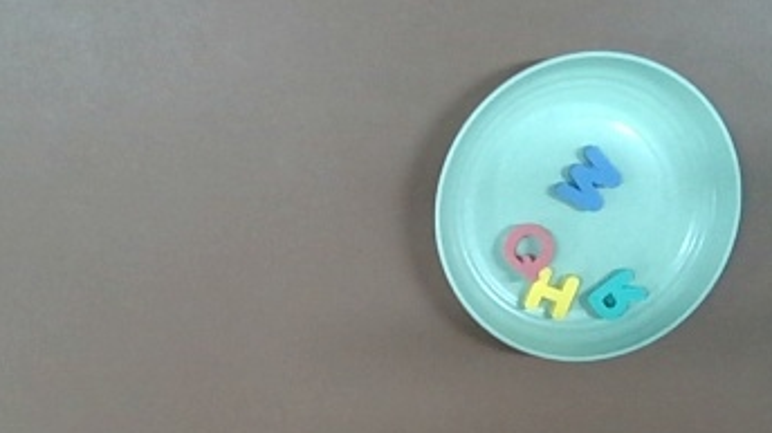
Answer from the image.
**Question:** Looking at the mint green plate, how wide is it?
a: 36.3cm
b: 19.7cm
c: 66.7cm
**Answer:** b

